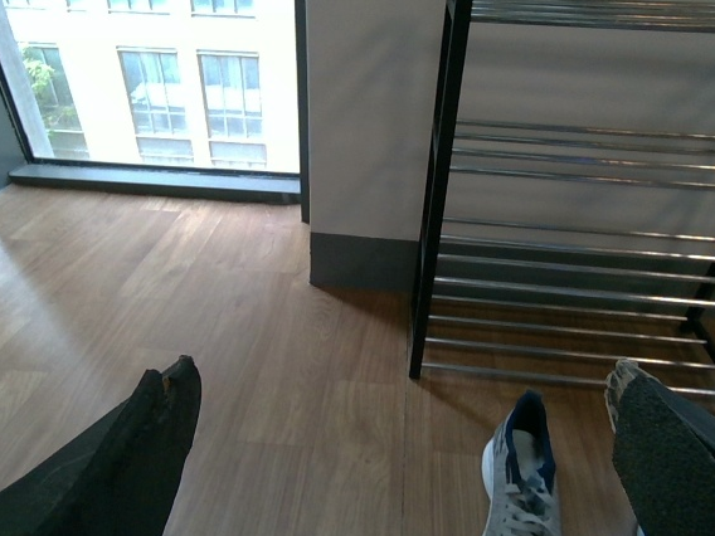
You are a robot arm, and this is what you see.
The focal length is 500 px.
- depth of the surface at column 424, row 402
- 744 mm.
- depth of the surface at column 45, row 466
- 66 mm.
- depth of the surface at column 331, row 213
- 878 mm.
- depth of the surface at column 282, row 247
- 1106 mm.
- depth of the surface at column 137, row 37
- 1282 mm.
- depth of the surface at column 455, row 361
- 814 mm.
